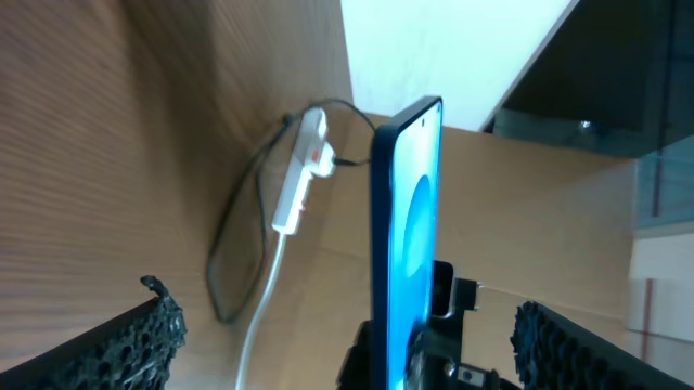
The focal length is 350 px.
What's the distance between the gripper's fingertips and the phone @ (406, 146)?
0.058 m
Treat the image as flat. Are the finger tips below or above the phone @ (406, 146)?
below
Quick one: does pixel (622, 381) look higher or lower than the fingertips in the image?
lower
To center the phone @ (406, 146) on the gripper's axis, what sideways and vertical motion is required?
right by 0.019 m, then up by 0.035 m
